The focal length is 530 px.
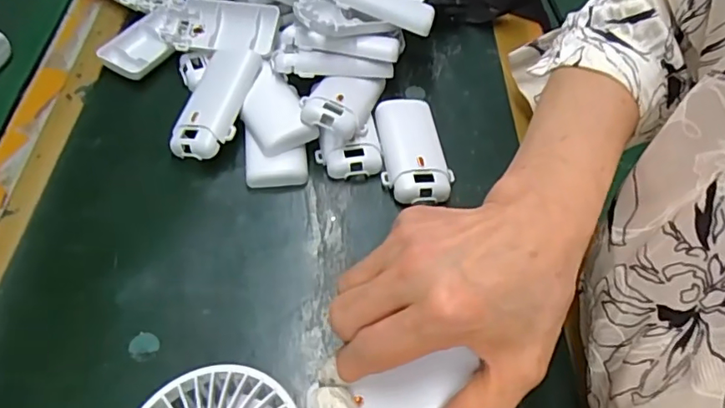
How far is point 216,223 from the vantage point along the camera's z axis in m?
0.355

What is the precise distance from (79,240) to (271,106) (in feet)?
0.516

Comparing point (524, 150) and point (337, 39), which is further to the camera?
point (337, 39)

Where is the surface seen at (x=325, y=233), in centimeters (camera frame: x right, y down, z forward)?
(-2.5, 2.0, 35.7)

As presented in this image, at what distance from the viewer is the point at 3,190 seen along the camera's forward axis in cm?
36.3

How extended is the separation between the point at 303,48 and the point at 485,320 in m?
0.276

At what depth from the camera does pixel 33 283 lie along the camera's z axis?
1.067ft

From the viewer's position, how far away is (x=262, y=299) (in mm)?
330

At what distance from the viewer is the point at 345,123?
14.67 inches

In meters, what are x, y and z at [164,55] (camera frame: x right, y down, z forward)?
(-0.159, -0.119, 0.427)

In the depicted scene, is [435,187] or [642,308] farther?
[435,187]

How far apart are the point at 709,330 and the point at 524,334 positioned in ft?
0.222

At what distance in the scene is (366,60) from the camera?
1.345ft

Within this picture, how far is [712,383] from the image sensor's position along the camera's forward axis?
0.192m

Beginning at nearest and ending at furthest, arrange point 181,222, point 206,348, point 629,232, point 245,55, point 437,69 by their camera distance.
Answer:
point 629,232
point 206,348
point 181,222
point 245,55
point 437,69

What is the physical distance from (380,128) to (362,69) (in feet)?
0.153

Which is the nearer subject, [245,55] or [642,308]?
[642,308]

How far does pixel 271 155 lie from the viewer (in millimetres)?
378

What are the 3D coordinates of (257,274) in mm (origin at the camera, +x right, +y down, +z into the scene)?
(-67, 45, 338)

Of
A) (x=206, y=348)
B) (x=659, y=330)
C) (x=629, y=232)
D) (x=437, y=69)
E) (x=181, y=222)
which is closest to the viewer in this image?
(x=659, y=330)

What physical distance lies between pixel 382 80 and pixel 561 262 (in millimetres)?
240

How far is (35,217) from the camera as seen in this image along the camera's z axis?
13.87 inches

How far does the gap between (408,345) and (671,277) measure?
0.371ft
